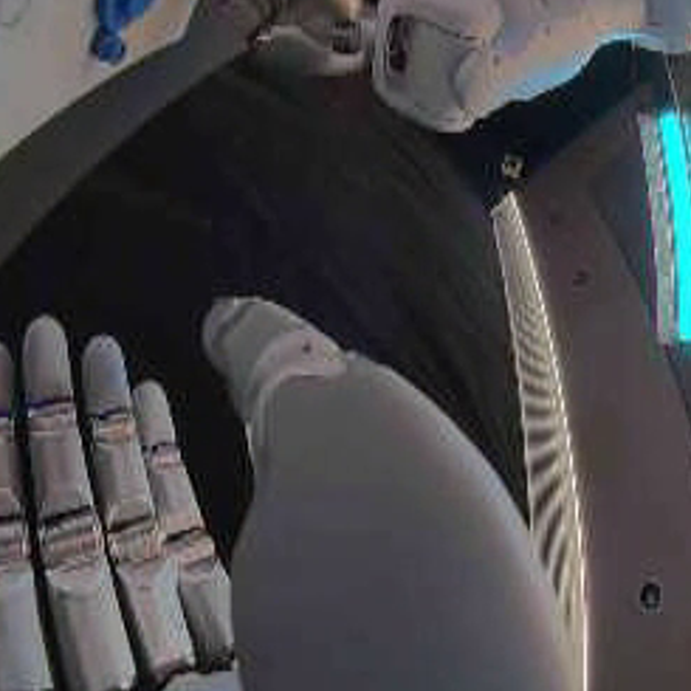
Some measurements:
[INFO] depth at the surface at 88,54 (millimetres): 210
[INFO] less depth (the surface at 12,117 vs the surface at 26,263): surface at 12,117
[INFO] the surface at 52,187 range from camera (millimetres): 270
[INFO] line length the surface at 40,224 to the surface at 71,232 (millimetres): 31
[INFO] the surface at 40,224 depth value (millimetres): 272
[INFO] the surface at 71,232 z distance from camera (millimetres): 298
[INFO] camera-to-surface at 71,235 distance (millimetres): 297
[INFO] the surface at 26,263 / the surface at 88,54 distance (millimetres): 152
